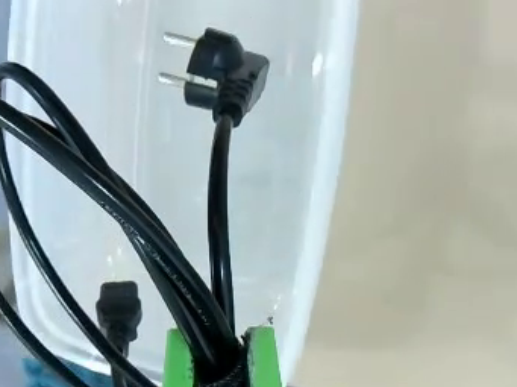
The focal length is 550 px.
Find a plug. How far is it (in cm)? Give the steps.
Location: (223, 82)
Opposite edges: (189, 103), (231, 34)
Apparent size = √((231 − 189)² + (103 − 34)²) = 81 px
Physical size ≈ 3.4 cm
Distance = focal length × physical size ÷ apparent size = 550 × 3.4 ÷ 81 = 23.1 cm
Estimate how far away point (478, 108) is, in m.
0.36
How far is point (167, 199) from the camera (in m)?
0.45
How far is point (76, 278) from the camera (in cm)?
44.2
